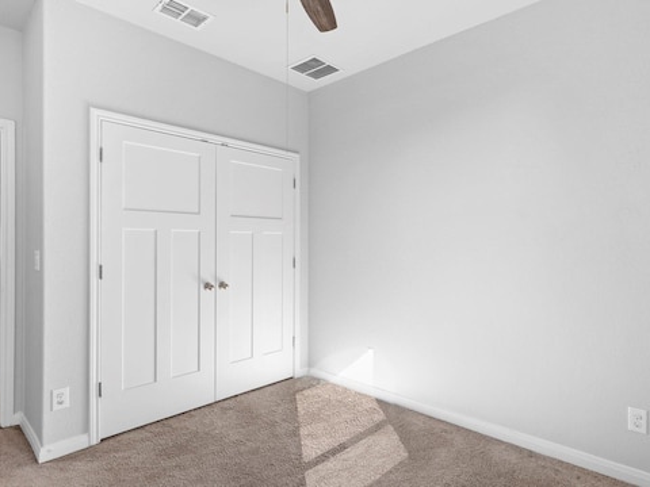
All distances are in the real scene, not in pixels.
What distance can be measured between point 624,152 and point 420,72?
56.0 inches

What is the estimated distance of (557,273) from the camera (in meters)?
2.15

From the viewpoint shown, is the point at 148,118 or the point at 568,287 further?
the point at 148,118

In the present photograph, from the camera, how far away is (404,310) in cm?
293

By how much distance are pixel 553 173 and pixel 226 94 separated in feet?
7.72

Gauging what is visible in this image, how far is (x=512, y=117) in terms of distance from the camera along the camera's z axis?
2328 millimetres

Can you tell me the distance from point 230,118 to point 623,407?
310cm

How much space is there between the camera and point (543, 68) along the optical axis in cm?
220

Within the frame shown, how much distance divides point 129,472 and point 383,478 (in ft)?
4.28

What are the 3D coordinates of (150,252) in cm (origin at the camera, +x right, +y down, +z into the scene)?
(-109, 6, 277)

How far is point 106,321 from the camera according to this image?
103 inches

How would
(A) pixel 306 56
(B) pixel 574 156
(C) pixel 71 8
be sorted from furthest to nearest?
(A) pixel 306 56
(C) pixel 71 8
(B) pixel 574 156

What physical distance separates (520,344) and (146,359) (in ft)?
7.58

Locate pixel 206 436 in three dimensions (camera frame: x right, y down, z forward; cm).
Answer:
(-71, 118, 262)

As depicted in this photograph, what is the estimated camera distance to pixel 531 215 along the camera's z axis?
2.25 meters

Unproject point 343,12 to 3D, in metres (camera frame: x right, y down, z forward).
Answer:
(0.12, -1.38, 2.47)

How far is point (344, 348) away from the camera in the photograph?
3380 millimetres

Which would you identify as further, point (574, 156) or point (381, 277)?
point (381, 277)

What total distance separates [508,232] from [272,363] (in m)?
2.14

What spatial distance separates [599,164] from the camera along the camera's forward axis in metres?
1.99

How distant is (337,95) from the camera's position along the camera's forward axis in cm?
342

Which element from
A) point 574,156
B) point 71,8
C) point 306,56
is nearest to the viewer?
point 574,156

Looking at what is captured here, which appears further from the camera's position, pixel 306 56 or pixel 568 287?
pixel 306 56
